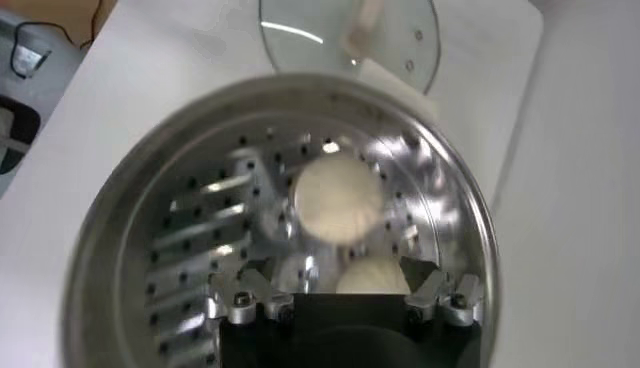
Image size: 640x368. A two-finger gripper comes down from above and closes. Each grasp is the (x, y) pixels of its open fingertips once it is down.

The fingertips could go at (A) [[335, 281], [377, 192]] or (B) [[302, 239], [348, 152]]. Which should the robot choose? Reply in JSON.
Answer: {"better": "B", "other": "slips"}

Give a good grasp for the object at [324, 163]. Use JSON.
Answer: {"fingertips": [[326, 150], [341, 252]]}

